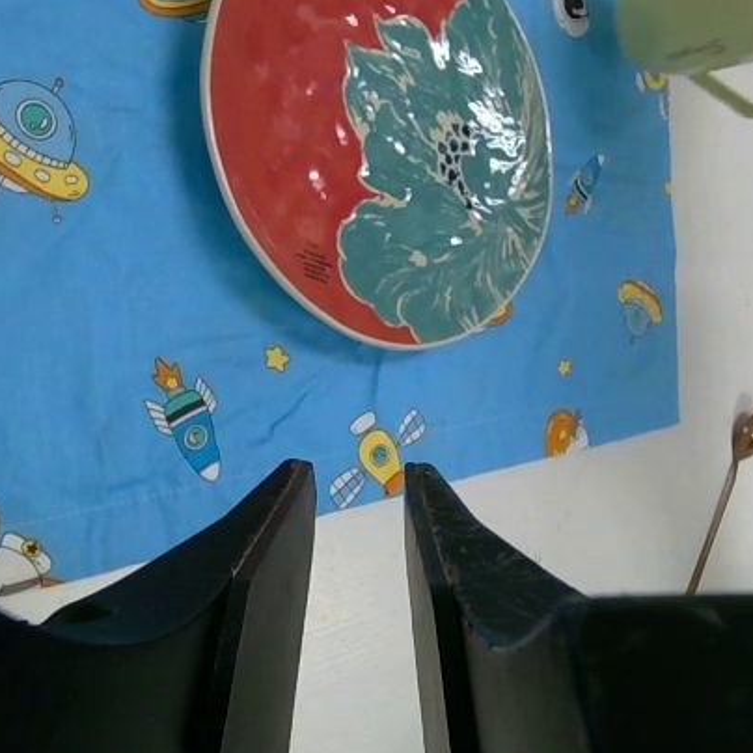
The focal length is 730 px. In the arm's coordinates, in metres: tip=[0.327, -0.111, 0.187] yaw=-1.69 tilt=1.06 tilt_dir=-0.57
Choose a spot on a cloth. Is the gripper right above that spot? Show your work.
Cloth: pixel (19, 265)
Where the gripper would land: (100, 445)
Error right in the picture ≈ -0.030 m
Error up in the picture ≈ 0.068 m
Picture right, in the arm's axes = (cos(yaw), sin(yaw)) = (cos(-1.69), sin(-1.69)) = (-0.119, -0.993)
Picture up, in the arm's axes = (-sin(yaw), cos(yaw)) = (0.993, -0.119)
Move = error right × picture right + error up × picture up = -0.030 × (-0.119, -0.993) + 0.068 × (0.993, -0.119) = (0.071, 0.022) m
Goal = tip + move = (0.327, -0.111) + (0.071, 0.022) = (0.398, -0.089) m
Length of the move = √(0.071² + 0.022²) = 0.074 m
Lined up (within 0.02 m)? 0.074 ≥ 0.02, so no
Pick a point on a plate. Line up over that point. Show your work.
Plate: pixel (371, 92)
Where the gripper would land: (100, 445)
Error right in the picture ≈ 0.126 m
Error up in the picture ≈ 0.168 m
Picture right, in the arm's axes = (cos(yaw), sin(yaw)) = (cos(-1.69), sin(-1.69)) = (-0.119, -0.993)
Picture up, in the arm's axes = (-sin(yaw), cos(yaw)) = (0.993, -0.119)
Move = error right × picture right + error up × picture up = 0.126 × (-0.119, -0.993) + 0.168 × (0.993, -0.119) = (0.152, -0.145) m
Goal = tip + move = (0.327, -0.111) + (0.152, -0.145) = (0.479, -0.256) m
Length of the move = √(0.152² + (-0.145)²) = 0.210 m
Lined up already (within 0.02 m)? 0.210 ≥ 0.02, so no
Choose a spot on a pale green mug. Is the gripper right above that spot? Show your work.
Pale green mug: pixel (707, 4)
Where the gripper would land: (100, 445)
Error right in the picture ≈ 0.311 m
Error up in the picture ≈ 0.242 m
Picture right, in the arm's axes = (cos(yaw), sin(yaw)) = (cos(-1.69), sin(-1.69)) = (-0.119, -0.993)
Picture up, in the arm's axes = (-sin(yaw), cos(yaw)) = (0.993, -0.119)
Move = error right × picture right + error up × picture up = 0.311 × (-0.119, -0.993) + 0.242 × (0.993, -0.119) = (0.203, -0.338) m
Goal = tip + move = (0.327, -0.111) + (0.203, -0.338) = (0.530, -0.449) m
Length of the move = √(0.203² + (-0.338)²) = 0.394 m
Lined up (within 0.02 m)? 0.394 ≥ 0.02, so no
